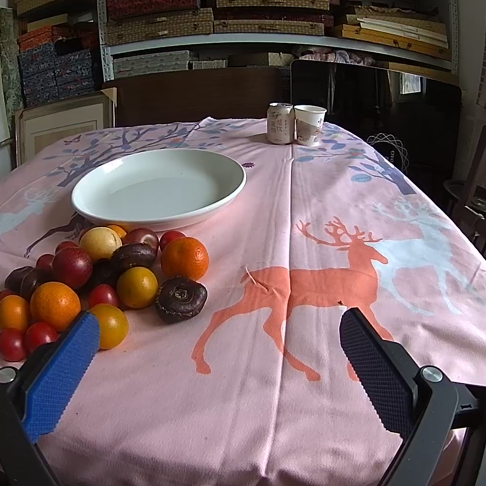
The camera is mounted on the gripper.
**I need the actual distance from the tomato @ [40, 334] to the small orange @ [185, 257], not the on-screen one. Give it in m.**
0.145 m

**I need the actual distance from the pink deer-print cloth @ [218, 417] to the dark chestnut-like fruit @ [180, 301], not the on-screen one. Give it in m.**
0.106 m

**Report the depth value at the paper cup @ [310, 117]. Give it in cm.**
60.1 cm, roughly.

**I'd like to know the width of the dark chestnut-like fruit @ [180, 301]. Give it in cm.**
About 4.0 cm.

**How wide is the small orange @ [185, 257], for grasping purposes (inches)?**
Looks like 1.7 in.

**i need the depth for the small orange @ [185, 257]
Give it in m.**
It's roughly 0.269 m from the lens.

